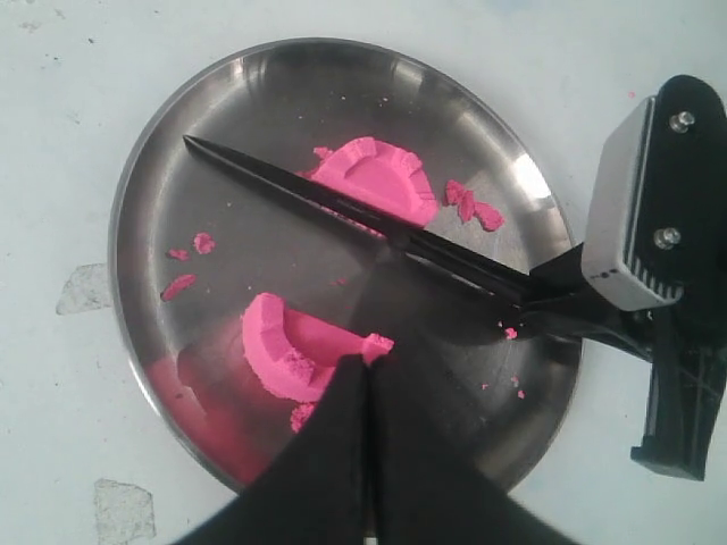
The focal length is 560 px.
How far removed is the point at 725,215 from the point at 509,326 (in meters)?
0.153

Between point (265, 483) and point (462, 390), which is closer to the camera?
point (265, 483)

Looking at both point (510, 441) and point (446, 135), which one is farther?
point (446, 135)

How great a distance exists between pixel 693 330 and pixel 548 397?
139 millimetres

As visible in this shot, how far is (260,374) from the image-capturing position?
249 mm

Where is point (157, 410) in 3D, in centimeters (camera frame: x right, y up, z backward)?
(-8.3, -6.6, -22.8)

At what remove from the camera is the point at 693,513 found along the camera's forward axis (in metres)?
0.321

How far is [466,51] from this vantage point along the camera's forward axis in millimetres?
391

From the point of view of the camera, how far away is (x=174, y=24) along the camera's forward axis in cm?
30.8

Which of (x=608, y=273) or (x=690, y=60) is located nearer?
(x=608, y=273)

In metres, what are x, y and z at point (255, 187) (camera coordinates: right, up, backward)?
(-0.055, 0.031, -0.288)

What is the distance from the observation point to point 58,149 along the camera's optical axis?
0.263 m

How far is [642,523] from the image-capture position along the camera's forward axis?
0.305 metres

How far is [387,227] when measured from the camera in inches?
10.53

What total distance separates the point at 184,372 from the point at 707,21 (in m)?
0.577

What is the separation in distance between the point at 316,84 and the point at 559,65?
0.208 meters

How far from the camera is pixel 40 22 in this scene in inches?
11.10
